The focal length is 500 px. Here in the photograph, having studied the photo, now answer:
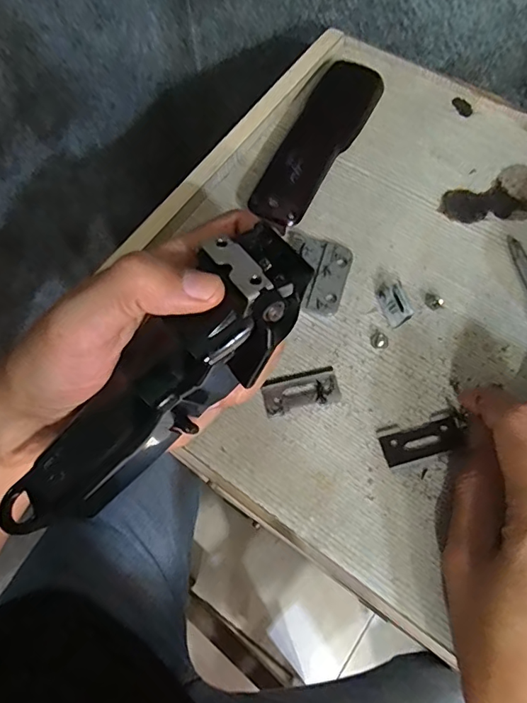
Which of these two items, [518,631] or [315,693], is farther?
[315,693]

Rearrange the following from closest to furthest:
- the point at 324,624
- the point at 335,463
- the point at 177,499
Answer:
the point at 335,463
the point at 177,499
the point at 324,624

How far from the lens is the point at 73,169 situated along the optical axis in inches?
20.86

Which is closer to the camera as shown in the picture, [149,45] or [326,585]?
[149,45]

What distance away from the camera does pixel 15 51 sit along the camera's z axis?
0.416m

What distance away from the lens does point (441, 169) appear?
1.031 ft

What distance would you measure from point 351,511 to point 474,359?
0.343ft

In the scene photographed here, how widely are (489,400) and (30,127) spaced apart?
18.06 inches

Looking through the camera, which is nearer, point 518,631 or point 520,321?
point 518,631

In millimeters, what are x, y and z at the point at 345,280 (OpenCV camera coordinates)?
(47, -41, 288)

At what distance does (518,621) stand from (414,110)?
0.988ft

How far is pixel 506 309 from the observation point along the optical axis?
0.276 metres

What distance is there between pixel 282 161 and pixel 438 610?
10.02 inches

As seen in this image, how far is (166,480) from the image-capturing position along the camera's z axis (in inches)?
24.96

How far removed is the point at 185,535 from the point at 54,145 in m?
0.466

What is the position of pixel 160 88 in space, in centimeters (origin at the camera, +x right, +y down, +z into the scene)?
(-12.0, -30.6, 57.8)

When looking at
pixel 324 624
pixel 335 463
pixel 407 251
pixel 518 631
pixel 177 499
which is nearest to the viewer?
pixel 518 631

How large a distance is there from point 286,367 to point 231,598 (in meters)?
0.906

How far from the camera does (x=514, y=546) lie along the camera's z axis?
17.9cm

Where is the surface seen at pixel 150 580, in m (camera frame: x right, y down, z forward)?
(-0.123, 0.248, 0.540)

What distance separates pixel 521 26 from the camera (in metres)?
0.317

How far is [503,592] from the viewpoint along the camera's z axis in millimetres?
180

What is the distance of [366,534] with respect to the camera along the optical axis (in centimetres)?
23.8
